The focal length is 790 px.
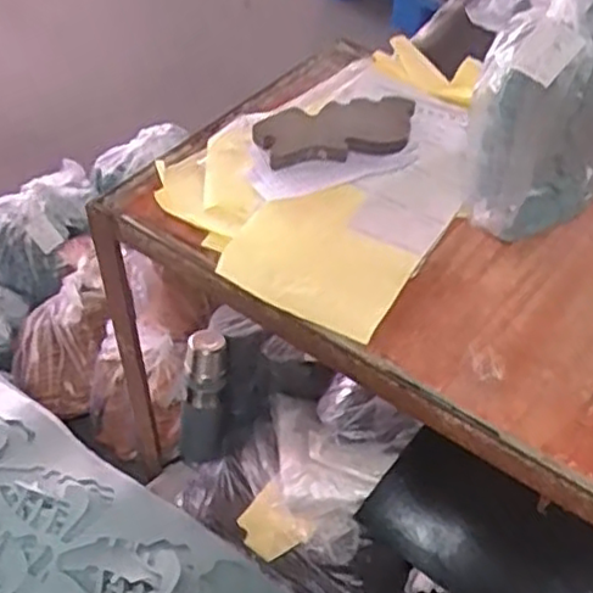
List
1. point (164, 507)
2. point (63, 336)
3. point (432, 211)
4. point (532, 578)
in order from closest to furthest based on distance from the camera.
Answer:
point (432, 211) < point (532, 578) < point (164, 507) < point (63, 336)

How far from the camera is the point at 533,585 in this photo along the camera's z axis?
1069 millimetres

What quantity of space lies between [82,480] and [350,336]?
627 mm

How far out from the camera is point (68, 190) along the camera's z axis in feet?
5.76

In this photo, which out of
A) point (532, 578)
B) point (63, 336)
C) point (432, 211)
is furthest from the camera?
point (63, 336)

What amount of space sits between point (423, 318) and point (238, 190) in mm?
296

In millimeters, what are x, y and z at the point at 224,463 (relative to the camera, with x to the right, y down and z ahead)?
(-118, 274, 1275)

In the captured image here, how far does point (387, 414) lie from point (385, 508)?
0.14 metres

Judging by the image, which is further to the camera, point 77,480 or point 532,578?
point 77,480

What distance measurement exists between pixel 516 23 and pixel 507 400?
389 mm

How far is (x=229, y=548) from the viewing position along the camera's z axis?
1165 millimetres

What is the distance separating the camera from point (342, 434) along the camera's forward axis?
3.877ft

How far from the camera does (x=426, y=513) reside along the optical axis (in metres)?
1.12

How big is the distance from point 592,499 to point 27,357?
1.25 metres

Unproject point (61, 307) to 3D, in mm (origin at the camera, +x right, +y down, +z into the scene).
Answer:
(-472, 25, 1593)

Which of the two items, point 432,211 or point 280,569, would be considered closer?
point 432,211

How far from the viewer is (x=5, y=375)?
5.209 ft

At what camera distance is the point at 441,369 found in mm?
805

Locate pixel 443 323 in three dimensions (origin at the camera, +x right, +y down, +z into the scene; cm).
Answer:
(15.7, 3.0, 85.1)

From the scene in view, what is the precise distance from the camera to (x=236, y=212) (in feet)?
3.09

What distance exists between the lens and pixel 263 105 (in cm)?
110.7

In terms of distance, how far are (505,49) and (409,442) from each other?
556mm

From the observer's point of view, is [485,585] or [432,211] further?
[485,585]
